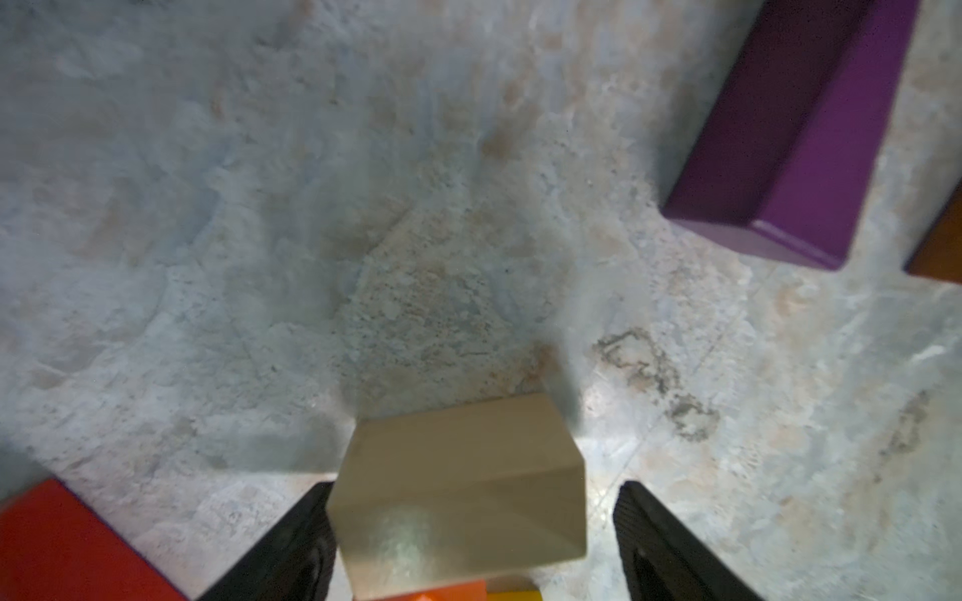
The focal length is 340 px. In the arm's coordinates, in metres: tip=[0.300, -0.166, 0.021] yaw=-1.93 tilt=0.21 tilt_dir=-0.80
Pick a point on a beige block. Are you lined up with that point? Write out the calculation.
Beige block: pixel (463, 489)
Spot straight below the gripper: (474, 497)
Error right in the image ≈ -0.003 m
Error up in the image ≈ 0.017 m
Image right, in the arm's axes = (cos(yaw), sin(yaw)) = (cos(-1.93), sin(-1.93)) = (-0.352, -0.936)
Image up, in the arm's axes = (-sin(yaw), cos(yaw)) = (0.936, -0.352)
Move = error right × image right + error up × image up = -0.003 × (-0.352, -0.936) + 0.017 × (0.936, -0.352) = (0.017, -0.003) m
Target = tip + move = (0.300, -0.166) + (0.017, -0.003) = (0.317, -0.169) m
Length of the move = √(0.017² + (-0.003)²) = 0.017 m
Lined up (within 0.02 m)? 0.017 < 0.02, so yes
